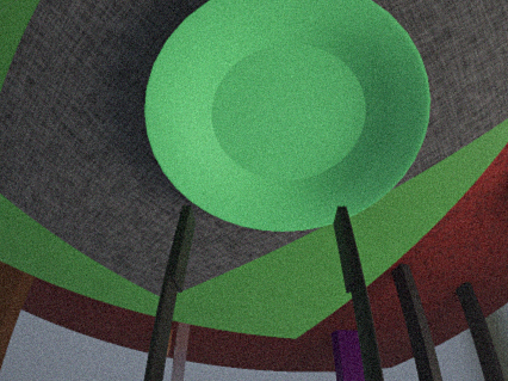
The off-center distance of the plate seen at (286, 104) from the gripper centerline is 0.6 inches right.
The left/right gap between the gripper fingers and the surface at (324, 296) measures 3.4 inches right.
In the pointing direction, the distance still to close between the jaws and the plate seen at (286, 104) is 3.3 inches.
From the viewpoint of this photo, the surface at (324, 296) is 15.2 inches away.
